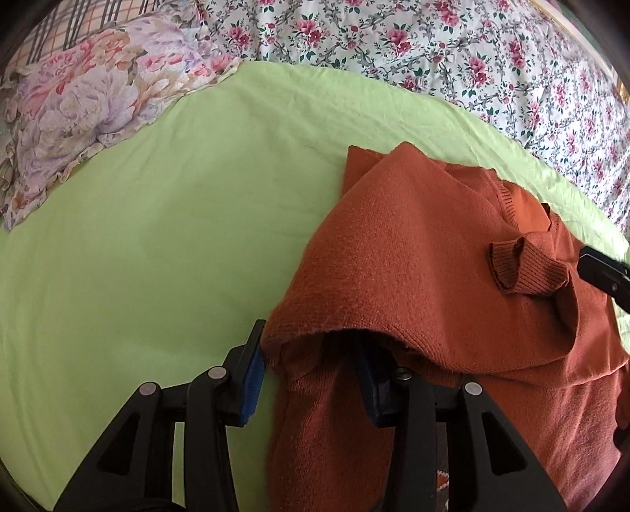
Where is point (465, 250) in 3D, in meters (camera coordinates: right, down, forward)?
(0.100, -0.009, 0.134)

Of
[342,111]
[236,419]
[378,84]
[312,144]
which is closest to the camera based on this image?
[236,419]

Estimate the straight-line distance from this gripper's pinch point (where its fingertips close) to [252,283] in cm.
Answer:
4.1

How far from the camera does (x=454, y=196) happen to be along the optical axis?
0.153 m

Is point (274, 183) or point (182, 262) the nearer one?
point (182, 262)

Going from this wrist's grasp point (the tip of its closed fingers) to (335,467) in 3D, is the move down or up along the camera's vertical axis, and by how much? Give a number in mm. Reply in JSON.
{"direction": "down", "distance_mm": 56}

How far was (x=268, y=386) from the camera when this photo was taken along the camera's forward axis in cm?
10.7

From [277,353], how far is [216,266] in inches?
2.83

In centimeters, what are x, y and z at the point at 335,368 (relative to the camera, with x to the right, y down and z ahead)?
(1.1, 4.7, 10.3)

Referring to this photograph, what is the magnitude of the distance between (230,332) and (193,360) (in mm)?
25

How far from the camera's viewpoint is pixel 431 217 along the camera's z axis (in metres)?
0.135

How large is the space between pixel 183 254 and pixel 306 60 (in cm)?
38.6

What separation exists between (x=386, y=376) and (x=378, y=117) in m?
0.294

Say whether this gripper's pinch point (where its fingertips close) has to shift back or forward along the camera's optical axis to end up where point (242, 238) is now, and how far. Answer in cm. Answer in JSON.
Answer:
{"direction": "forward", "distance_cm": 2.3}

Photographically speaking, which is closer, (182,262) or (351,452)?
(351,452)

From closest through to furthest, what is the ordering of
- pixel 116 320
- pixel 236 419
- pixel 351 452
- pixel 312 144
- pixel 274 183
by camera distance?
pixel 236 419 < pixel 351 452 < pixel 116 320 < pixel 274 183 < pixel 312 144

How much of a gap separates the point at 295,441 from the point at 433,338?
73mm

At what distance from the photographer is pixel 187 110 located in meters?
0.249

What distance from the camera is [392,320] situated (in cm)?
7.6

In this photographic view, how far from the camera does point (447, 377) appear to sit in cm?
9.9

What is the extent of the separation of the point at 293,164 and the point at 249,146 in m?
0.052

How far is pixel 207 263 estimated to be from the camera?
13.9cm

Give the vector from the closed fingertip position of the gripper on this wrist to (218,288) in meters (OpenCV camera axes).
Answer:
(-0.053, -0.021, 0.001)

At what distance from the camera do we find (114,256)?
0.132 m

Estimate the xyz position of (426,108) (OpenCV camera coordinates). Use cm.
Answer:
(17.4, -23.4, 28.0)

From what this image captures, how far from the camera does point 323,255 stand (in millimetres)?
90

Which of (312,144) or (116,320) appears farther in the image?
(312,144)
